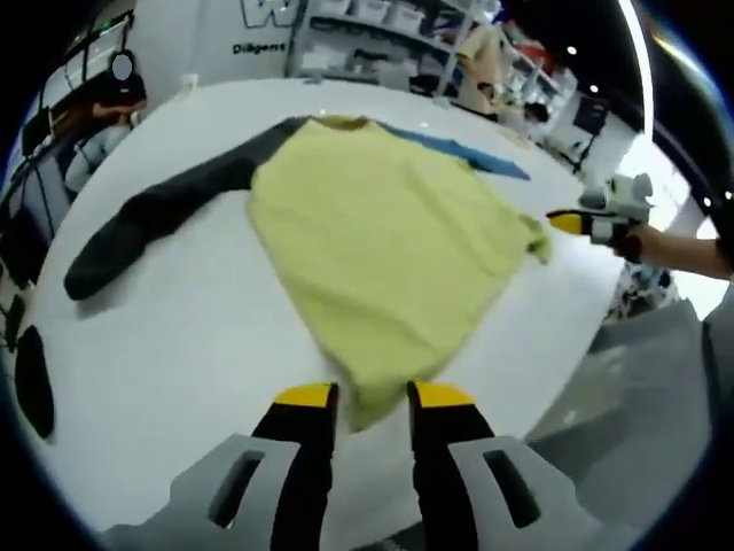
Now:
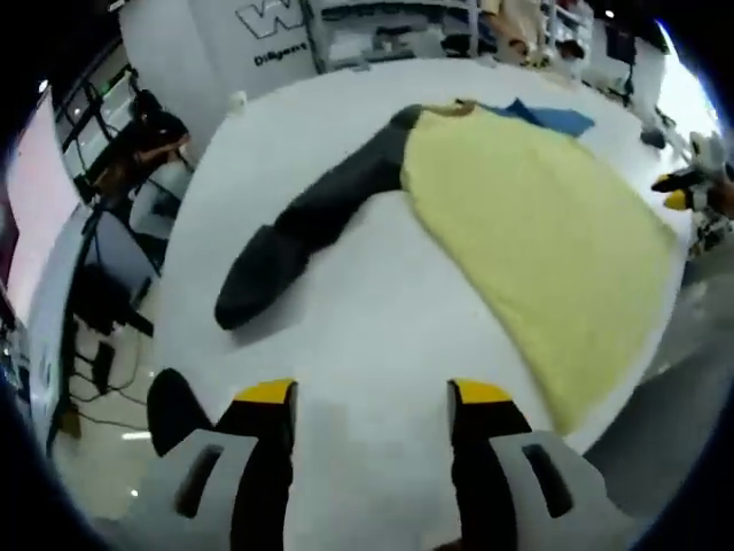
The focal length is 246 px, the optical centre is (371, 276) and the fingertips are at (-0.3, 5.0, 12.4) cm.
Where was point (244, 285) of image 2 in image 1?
[92, 260]
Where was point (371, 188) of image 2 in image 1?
[222, 185]
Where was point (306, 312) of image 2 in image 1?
[134, 296]
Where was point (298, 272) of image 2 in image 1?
[136, 256]
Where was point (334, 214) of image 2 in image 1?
[178, 206]
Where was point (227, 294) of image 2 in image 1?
[76, 266]
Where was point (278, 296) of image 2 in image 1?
[116, 276]
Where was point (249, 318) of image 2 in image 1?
[93, 292]
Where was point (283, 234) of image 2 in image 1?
[129, 218]
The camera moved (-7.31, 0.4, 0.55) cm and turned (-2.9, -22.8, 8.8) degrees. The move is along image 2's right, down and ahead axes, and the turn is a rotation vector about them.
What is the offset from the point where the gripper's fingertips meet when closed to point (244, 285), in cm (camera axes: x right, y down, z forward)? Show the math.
Match in image 1: (92, 260)
Lens distortion: too large to triangulate
Depth ≈ 16.3 cm
Right of the camera ≈ -9.4 cm
Down from the camera ≈ 0.6 cm
From the fingertips = (right, down, depth) - fingertips = (-9.4, 0.6, 16.3) - (-0.3, 5.0, 12.4) = (-9.1, -4.4, 3.9) cm
Would closing now pinch that exact spot? no
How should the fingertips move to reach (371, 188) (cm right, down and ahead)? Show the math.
Match in image 1: (222, 185)
Lens distortion: too large to triangulate
Depth ≈ 22.9 cm
Right of the camera ≈ -0.1 cm
Down from the camera ≈ -8.6 cm
From the fingertips = (right, down, depth) - fingertips = (-0.1, -8.6, 22.9) - (-0.3, 5.0, 12.4) = (0.2, -13.6, 10.5) cm
Would closing now pinch that exact spot? no
